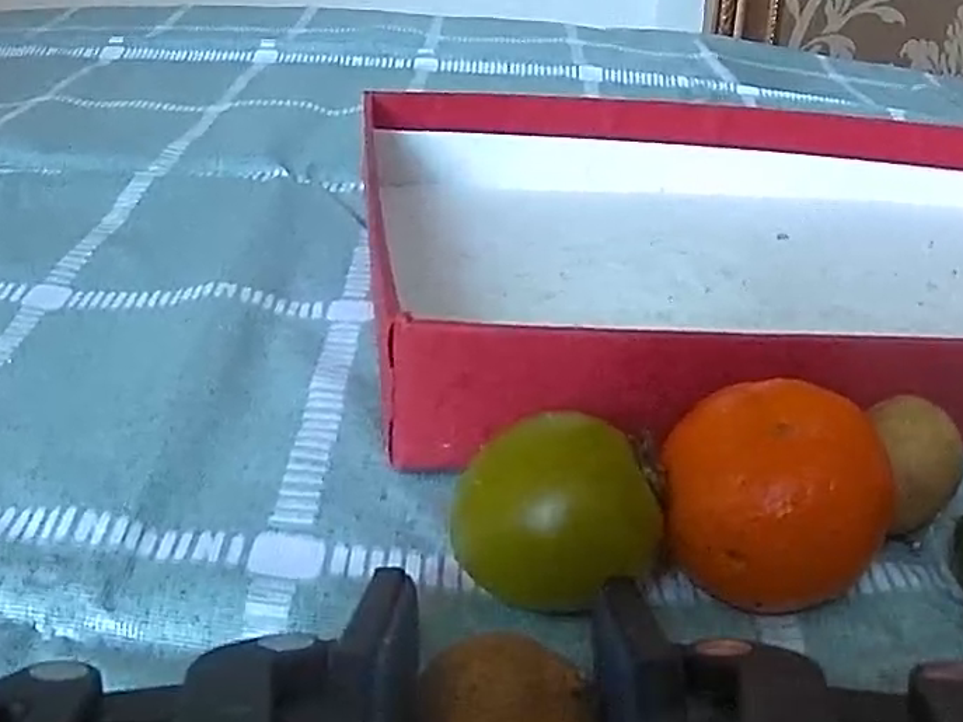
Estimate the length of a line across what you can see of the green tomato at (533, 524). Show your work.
True span ≈ 3.4 cm
Edge pixels: (461, 563), (641, 466)
Apparent span = √((641 − 461)² + (563 − 466)²) = 204 px
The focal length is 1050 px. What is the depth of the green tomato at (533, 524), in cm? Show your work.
Distance from the camera = focal length × true span ÷ apparent span = 1050 × 3.4 ÷ 204 = 17.5 cm
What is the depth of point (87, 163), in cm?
37.3
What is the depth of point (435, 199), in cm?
35.5
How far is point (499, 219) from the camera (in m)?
0.34
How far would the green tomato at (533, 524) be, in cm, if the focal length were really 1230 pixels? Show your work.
Distance from the camera = focal length × true span ÷ apparent span = 1230 × 3.4 ÷ 204 = 20.5 cm
